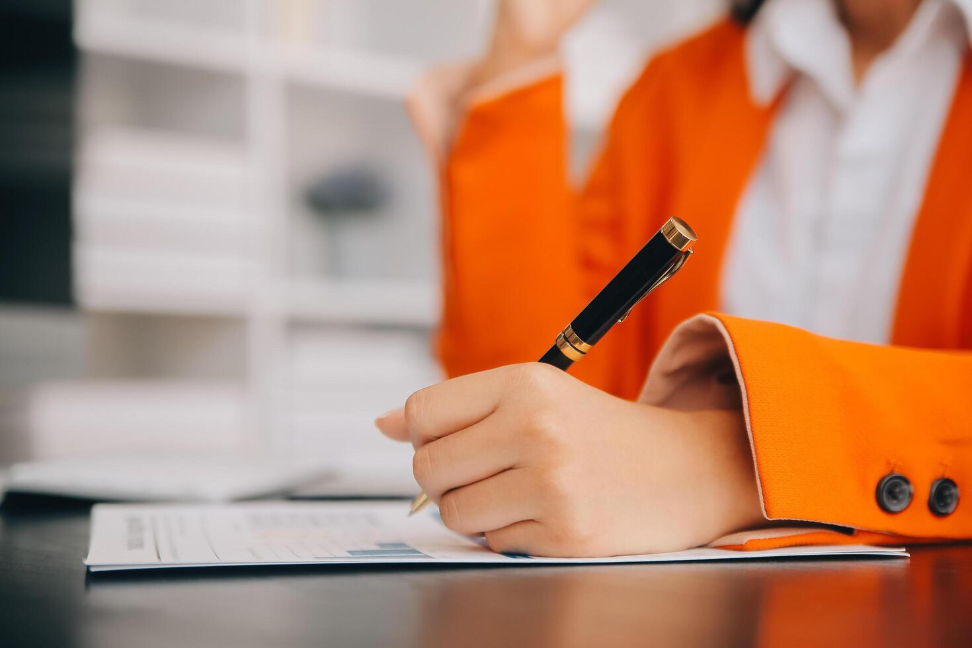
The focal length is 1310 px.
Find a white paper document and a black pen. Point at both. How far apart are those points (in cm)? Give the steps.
White paper document: pixel (335, 536), depth ≈ 45.3 cm
Black pen: pixel (615, 299), depth ≈ 43.8 cm
Offset in the image plane ≈ 12.5 cm
Depth offset = 45.3 − 43.8 = 1.5 cm
Straight-line distance = √(offset in the image plane² + depth offset²) = √(12.5² + 1.5²) = 12.6 cm
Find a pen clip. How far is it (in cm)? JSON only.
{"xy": [661, 280], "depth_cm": 43.4}
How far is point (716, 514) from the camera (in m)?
0.446
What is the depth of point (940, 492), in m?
0.464
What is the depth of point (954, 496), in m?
0.465
